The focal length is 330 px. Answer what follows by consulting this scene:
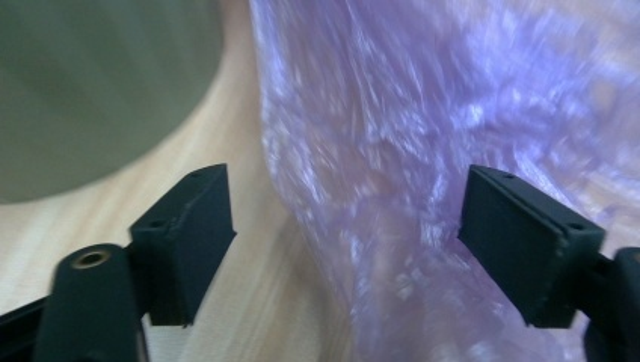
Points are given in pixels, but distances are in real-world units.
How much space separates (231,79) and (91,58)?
70 mm

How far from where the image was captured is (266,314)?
11.1 centimetres

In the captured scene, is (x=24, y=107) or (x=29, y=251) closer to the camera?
(x=24, y=107)

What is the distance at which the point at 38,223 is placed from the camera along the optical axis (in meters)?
0.123

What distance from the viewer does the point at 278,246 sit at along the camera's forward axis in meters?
0.122

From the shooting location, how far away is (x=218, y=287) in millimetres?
115

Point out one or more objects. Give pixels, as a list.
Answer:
- film (421,174)

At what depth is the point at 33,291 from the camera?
112 millimetres

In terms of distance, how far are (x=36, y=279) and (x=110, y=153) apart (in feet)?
0.166

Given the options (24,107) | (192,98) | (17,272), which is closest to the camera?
(24,107)

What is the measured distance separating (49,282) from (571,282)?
155mm

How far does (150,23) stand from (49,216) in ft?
0.272

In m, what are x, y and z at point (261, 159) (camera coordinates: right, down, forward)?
(-0.025, -0.009, 0.139)

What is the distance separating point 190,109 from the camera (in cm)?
14.9

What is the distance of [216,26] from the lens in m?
0.160

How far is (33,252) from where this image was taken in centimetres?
11.9

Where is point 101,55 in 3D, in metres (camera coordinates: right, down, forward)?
(-0.066, -0.038, 0.098)

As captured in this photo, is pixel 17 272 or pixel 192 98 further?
pixel 192 98
